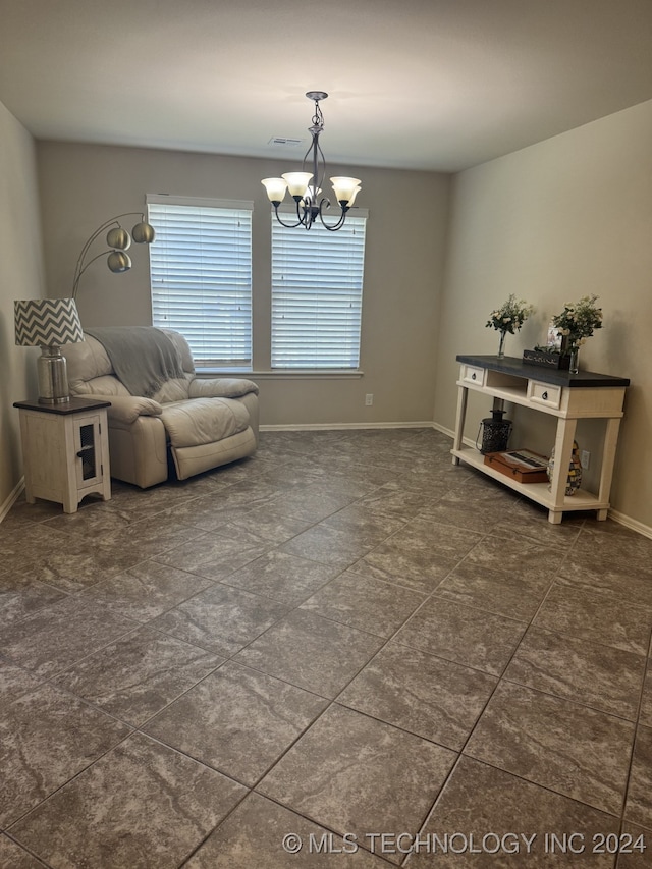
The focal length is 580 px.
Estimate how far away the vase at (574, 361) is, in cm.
360.0
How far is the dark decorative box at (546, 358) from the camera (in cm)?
384.6
